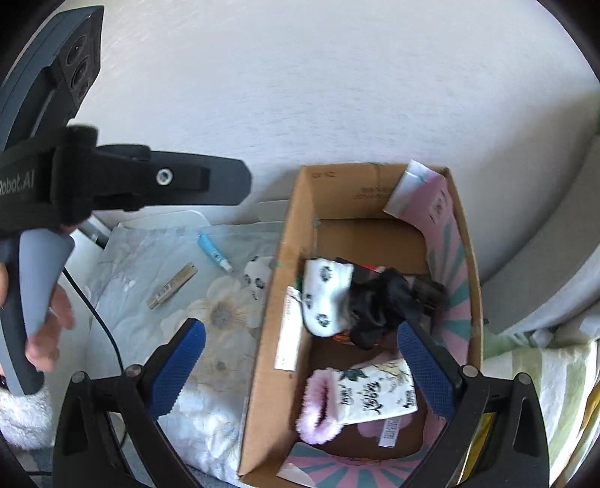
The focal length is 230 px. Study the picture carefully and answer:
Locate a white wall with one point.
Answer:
(319,86)

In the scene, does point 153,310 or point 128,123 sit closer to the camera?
point 128,123

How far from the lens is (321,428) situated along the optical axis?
0.160m

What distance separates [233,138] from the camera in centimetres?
25.0

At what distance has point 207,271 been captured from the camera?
336 millimetres

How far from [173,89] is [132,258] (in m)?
0.325

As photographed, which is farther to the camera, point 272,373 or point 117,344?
point 117,344

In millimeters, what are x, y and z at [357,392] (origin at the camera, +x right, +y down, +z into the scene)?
(47, 113, 157)

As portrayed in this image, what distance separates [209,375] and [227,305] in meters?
0.102

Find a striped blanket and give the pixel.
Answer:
[544, 379]

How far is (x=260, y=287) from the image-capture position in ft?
0.996

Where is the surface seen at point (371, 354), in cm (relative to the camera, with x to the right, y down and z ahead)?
(7.5, 10.7, 21.6)

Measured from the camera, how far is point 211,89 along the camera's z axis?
0.627 feet

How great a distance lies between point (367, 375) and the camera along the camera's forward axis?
0.537 ft

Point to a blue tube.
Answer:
[215, 256]

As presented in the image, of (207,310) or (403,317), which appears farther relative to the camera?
(207,310)

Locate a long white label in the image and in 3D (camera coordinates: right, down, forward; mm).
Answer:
(288, 330), at (-10, 68, 191)

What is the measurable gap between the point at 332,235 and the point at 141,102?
30.7 centimetres

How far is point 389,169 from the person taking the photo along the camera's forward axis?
23.6 cm

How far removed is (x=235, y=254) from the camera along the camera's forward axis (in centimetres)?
34.7

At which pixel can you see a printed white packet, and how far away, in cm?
(379, 390), 15.5 cm

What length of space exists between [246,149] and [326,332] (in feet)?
0.763

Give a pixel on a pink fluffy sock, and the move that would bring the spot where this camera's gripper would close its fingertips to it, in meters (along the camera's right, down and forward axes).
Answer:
(319,405), offset (0.017, 0.100, 0.042)
